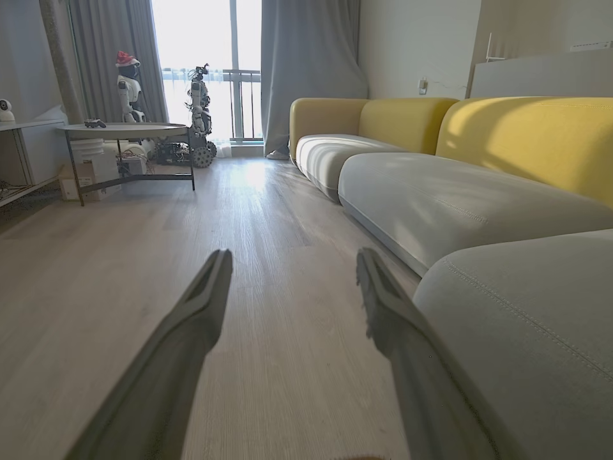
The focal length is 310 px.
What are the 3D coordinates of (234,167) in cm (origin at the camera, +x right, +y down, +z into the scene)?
(-72.1, -61.6, 306.5)

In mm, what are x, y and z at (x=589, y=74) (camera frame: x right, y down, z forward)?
(1222, -672, 1285)

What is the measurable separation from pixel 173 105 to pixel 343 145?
2310 mm

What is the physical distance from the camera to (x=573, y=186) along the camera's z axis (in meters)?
1.092

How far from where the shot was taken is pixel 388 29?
9.519 ft

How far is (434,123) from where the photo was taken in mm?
1886

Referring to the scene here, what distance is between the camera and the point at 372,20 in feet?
10.480

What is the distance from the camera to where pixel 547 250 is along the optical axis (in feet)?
1.860

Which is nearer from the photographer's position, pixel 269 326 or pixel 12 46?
pixel 269 326

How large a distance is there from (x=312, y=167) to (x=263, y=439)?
187.1 centimetres

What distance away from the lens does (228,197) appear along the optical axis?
83.57 inches

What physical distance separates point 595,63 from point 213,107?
334.5cm

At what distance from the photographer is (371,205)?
1395 mm

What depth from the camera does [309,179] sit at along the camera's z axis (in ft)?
8.543

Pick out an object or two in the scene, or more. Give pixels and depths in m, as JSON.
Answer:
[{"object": "round table", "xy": [123, 130], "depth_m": 1.803}, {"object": "yellow backrest", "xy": [567, 147], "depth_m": 1.112}]

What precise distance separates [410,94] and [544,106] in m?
1.546

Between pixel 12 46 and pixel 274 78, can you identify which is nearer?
pixel 12 46

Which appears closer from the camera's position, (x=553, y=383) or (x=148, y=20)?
(x=553, y=383)
